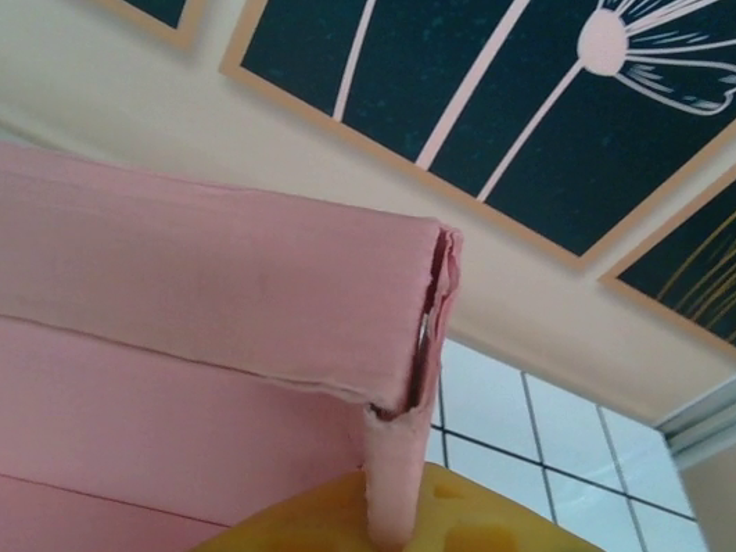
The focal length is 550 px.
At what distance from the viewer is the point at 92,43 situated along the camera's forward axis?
0.359m

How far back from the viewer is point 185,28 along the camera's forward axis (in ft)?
1.154

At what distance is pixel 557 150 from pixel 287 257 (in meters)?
0.363

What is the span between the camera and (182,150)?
0.406m

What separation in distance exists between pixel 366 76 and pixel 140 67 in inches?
5.89

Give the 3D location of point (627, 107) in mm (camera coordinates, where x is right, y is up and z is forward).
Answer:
(178, 115, 376)

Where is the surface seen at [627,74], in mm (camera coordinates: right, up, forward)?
(170, 132, 361)

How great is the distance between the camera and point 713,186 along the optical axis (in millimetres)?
414

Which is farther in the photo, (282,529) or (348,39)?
(348,39)

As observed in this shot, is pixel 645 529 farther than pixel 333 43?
Yes

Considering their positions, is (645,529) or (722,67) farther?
(645,529)

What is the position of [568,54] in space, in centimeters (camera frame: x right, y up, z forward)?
(12.9, 14.2, 35.4)

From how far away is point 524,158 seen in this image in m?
0.404

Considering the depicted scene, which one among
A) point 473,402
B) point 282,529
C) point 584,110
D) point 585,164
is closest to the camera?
point 282,529

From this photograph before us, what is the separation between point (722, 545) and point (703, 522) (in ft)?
0.089

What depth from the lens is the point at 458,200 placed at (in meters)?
0.428

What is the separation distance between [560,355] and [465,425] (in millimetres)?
171

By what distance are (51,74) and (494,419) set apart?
411 millimetres

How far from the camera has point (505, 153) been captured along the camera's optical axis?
0.402m

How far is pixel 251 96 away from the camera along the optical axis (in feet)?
1.244

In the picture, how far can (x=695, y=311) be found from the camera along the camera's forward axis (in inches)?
19.69

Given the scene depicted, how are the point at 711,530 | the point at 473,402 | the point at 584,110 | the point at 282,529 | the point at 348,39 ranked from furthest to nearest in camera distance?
the point at 711,530 → the point at 473,402 → the point at 584,110 → the point at 348,39 → the point at 282,529

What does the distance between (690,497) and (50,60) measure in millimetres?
704
